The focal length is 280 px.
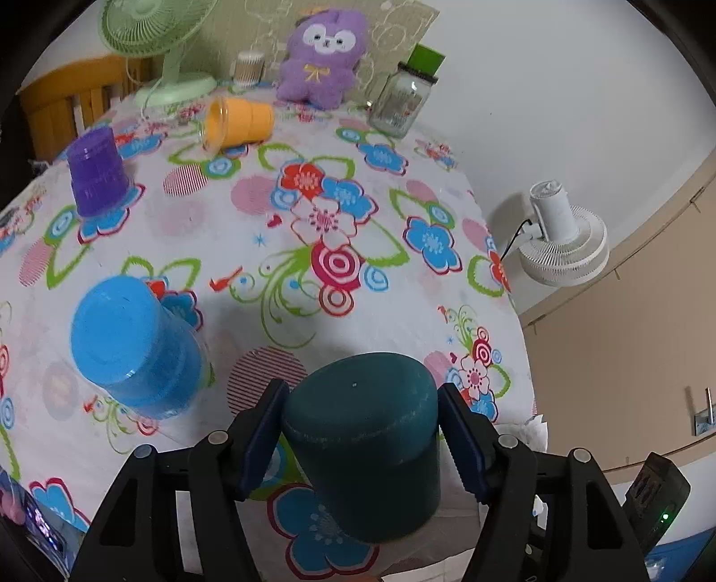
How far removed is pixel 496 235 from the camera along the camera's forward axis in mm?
833

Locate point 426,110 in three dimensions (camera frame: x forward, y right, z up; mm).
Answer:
(483, 148, 449)

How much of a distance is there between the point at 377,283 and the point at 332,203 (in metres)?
0.106

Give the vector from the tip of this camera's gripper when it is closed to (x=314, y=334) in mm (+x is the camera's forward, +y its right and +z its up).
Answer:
(74, -34, 18)

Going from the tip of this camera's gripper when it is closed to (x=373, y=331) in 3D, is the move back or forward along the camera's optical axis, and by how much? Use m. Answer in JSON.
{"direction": "forward", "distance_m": 0.093}

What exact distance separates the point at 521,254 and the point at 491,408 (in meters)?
0.582

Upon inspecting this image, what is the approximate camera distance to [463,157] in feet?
1.928

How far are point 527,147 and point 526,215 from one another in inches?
10.26

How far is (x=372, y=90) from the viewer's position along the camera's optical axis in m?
0.443

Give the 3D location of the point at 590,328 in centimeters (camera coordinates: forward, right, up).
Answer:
(84.6, 96.1, -7.2)

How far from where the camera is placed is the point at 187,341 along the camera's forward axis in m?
0.136

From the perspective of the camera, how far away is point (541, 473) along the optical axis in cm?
6.1

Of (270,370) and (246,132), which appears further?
(246,132)

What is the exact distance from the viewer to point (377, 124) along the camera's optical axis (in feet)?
1.318

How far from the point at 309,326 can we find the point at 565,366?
120.6 centimetres

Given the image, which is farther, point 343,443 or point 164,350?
point 164,350

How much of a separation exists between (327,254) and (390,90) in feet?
1.112

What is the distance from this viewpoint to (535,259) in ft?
1.981

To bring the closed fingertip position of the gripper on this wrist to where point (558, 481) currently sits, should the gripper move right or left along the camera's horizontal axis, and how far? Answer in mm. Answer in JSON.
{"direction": "right", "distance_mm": 63}

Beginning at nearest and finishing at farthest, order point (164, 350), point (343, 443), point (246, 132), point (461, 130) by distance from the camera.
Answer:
point (343, 443) < point (164, 350) < point (246, 132) < point (461, 130)

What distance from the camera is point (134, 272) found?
0.168 metres

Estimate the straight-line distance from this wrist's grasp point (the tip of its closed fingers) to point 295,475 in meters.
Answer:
0.086

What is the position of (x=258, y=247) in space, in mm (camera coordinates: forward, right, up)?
(221, -87, 55)

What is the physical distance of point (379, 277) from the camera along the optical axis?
252mm

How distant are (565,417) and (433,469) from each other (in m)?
1.196

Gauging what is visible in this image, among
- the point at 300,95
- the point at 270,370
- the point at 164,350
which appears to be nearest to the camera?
the point at 164,350
